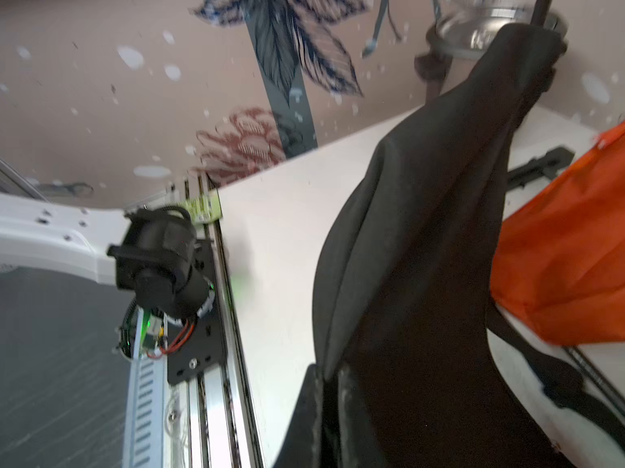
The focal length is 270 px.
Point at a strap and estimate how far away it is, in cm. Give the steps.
Position in the image: (561, 380)
Endpoints: (553, 402), (581, 374)
Size in pixels = √((581 − 553)² + (402 − 374)²) = 40 px
Physical size ≈ 4.0 cm
Distance = focal length × physical size / size in pixels = 270 × 4.0 / 40 = 27.0 cm
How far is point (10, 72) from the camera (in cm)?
41.2
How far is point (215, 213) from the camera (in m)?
0.522
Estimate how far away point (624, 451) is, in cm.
24.0
